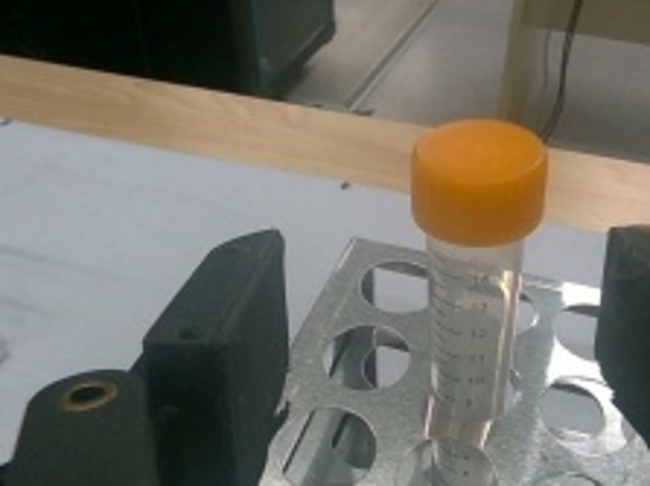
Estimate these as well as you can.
(1) What depth does the camera see pixel (389, 225) at?
Solution: Around 28.8 cm.
(2) What depth does the camera see pixel (555, 205) at?
Solution: Around 32.5 cm.
(3) What depth does the camera see pixel (421, 50) at?
Solution: Around 210.2 cm.
(4) What depth does the camera see pixel (648, 365) at?
Solution: Around 8.1 cm.
(5) What depth does the camera see pixel (243, 394) at?
Solution: Around 8.1 cm.
(6) What depth does the camera see pixel (572, 254) at?
Solution: Around 26.4 cm.
(7) Give the depth of pixel (36, 435) relative to the camera.
Solution: Around 6.7 cm.
(8) Please give distance of pixel (421, 50) from pixel (389, 225).
Solution: Around 194.0 cm.
